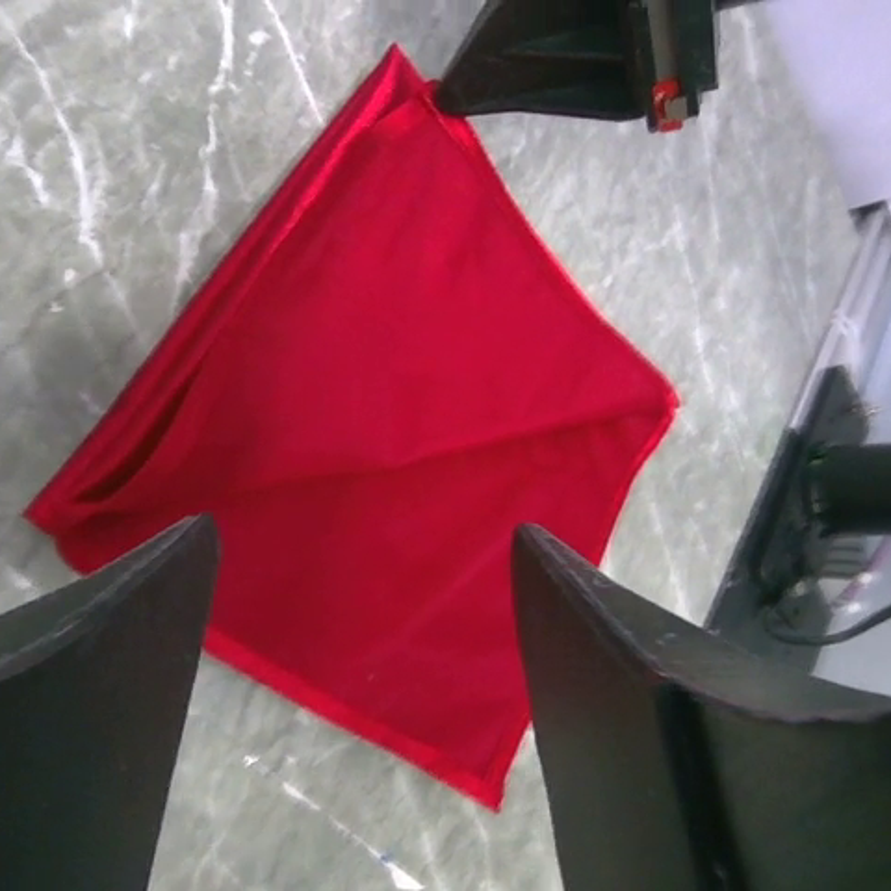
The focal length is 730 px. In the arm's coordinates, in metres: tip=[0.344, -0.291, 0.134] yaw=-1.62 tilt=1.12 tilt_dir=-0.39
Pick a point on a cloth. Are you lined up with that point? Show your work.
Cloth: pixel (388, 385)
Spot straight below the gripper: (174, 537)
Gap right in the picture ~ 0.085 m
Gap up in the picture ~ 0.063 m
Picture right, in the arm's axes = (cos(yaw), sin(yaw)) = (cos(-1.62), sin(-1.62)) = (-0.049, -0.999)
Picture up, in the arm's axes = (-sin(yaw), cos(yaw)) = (0.999, -0.049)
Move = gap right * picture right + gap up * picture up = 0.085 * (-0.049, -0.999) + 0.063 * (0.999, -0.049) = (0.059, -0.088) m
New position = tip + move = (0.344, -0.291) + (0.059, -0.088) = (0.403, -0.379) m
Length of the move = sqrt(0.059**2 + (-0.088)**2) = 0.106 m
Lined up (within 0.02 m)? 0.106 >= 0.02, so no
